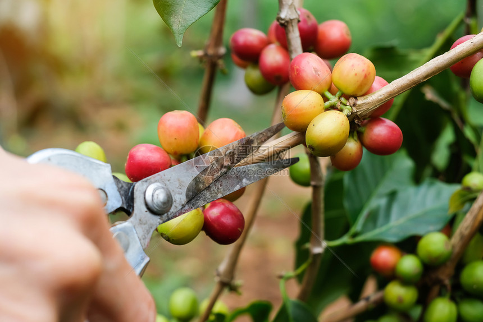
what depth is the green leaf at [408, 212] at
A. 654 millimeters B. 2720 millimeters C. 321 millimeters D. 1334 millimeters
-> C.
Based on this photo, what's the distance between the point at [255, 169] and the ripe coffee cherry at [178, 132]?
A. 11 millimeters B. 19 millimeters C. 30 millimeters D. 7 millimeters
-> C.
Along the viewing direction, how far away is the pruning shears?
A. 217 millimeters B. 339 millimeters
-> A.
the depth at the point at [255, 169]?
A. 399 millimeters B. 126 millimeters C. 712 millimeters D. 224 millimeters
-> D.
